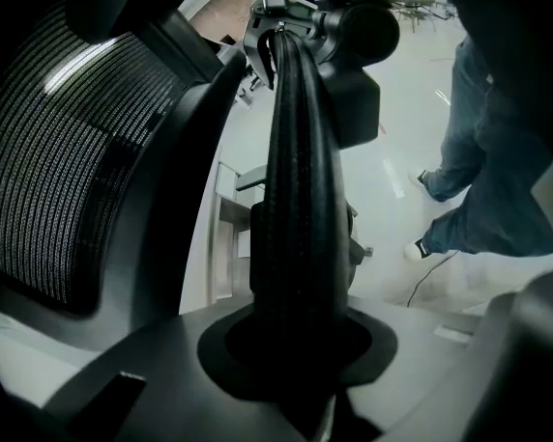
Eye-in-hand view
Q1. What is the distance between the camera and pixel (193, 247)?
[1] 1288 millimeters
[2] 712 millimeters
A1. 2

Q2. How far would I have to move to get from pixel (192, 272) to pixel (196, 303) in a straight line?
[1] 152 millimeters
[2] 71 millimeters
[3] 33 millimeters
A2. 1

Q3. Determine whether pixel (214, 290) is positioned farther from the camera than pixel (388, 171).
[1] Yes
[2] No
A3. 2

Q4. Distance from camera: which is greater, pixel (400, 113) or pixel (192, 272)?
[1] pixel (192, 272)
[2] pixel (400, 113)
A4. 2

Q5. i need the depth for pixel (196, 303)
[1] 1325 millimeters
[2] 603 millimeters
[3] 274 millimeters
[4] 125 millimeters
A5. 2

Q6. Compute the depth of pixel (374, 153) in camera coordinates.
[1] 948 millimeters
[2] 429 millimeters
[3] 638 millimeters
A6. 1

